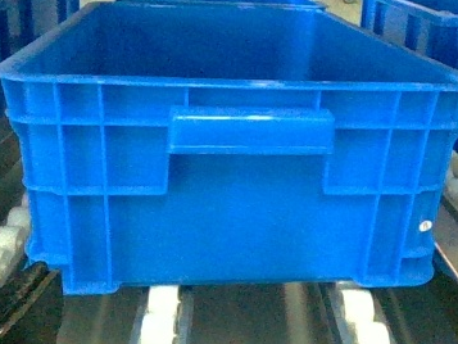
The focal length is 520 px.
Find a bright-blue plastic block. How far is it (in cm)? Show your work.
Location: (205, 143)
Edge pixels: (21, 150), (455, 139)
Size in pixels = √((455 - 21)² + (150 - 139)²) = 434 px
Real size ≈ 28.7 cm
Distance from the camera = focal length · real size / size in pixels = 520 · 28.7 / 434 = 34.4 cm
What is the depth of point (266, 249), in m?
0.374
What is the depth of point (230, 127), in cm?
31.3
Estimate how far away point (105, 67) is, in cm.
71.0
